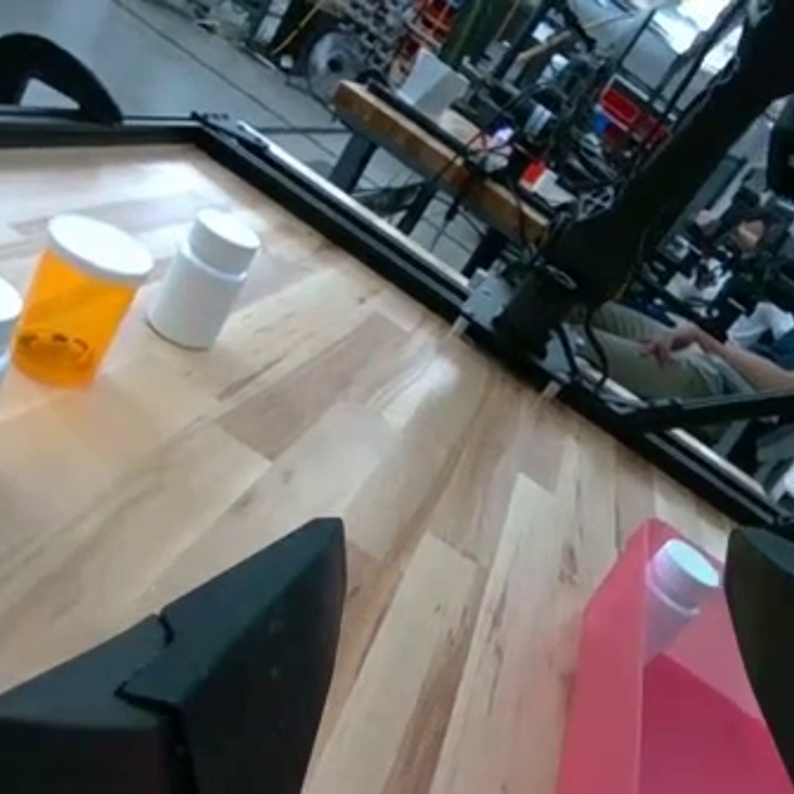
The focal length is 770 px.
Question: To back the gripper away from the white cap @ column 98, row 246 along the image's horizontal axis, should it move left or right?
Answer: right

Question: The white cap @ column 98, row 246 is the target. Which way does the glossy red-pink basket @ column 674, row 783 have to move in the image to reach it, right or left?
Answer: left

Question: To land on the white cap @ column 98, row 246, should the glossy red-pink basket @ column 674, row 783 move up or down on screen?
Answer: up

